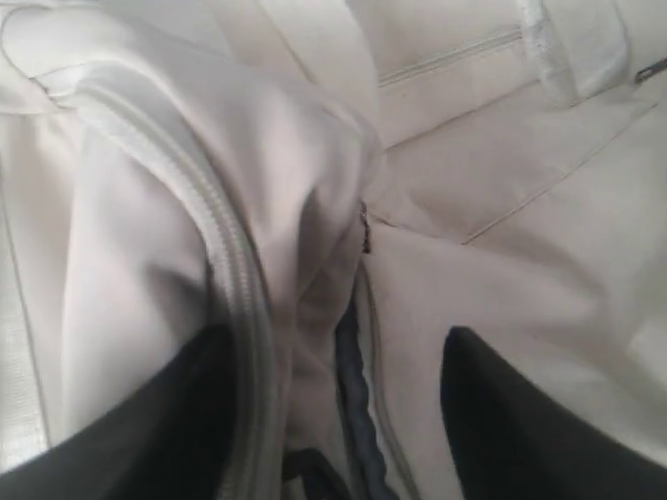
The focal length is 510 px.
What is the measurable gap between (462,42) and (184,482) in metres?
0.30

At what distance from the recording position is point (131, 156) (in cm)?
13.4

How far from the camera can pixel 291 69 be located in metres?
0.25

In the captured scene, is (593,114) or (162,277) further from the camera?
(593,114)

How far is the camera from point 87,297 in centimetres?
13.0

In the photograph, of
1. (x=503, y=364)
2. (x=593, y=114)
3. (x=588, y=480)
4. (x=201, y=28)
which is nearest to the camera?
(x=588, y=480)

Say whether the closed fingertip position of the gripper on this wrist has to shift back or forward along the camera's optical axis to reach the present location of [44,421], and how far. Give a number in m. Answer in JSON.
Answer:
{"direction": "forward", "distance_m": 0.042}

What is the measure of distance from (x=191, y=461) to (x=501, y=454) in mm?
51

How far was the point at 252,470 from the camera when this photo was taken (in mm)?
121

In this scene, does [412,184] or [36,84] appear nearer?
[36,84]

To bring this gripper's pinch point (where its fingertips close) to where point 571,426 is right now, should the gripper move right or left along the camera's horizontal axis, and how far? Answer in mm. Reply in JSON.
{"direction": "right", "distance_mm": 34}

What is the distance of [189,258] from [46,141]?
86 millimetres

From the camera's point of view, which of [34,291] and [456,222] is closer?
[34,291]

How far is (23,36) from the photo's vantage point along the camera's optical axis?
16.4 centimetres

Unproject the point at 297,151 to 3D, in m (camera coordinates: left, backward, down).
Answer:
(0.010, -0.146, -0.021)

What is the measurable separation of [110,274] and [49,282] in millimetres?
55

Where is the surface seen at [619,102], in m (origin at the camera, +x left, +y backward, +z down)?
(-0.196, -0.353, -0.084)

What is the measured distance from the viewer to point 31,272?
0.548 feet

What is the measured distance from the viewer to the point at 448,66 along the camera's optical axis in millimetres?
308

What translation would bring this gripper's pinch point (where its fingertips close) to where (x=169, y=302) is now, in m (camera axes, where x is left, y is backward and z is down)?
(0.042, -0.007, -0.013)

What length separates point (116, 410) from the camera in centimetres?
8.1

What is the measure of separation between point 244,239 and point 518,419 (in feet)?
0.26

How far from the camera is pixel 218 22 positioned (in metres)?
0.24

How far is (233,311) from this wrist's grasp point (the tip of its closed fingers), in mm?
29

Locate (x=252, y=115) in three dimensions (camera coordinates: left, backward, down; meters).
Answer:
(0.022, -0.144, -0.031)

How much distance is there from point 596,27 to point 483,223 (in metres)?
0.17

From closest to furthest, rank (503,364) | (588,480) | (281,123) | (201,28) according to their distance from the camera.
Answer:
(588,480) < (503,364) < (281,123) < (201,28)
